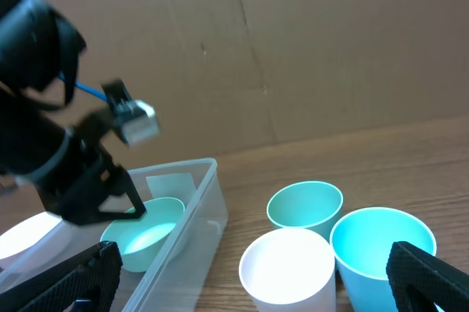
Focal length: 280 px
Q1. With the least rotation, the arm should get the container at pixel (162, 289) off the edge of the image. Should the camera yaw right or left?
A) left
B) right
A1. B

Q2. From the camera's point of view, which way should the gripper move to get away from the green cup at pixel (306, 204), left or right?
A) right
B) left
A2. B

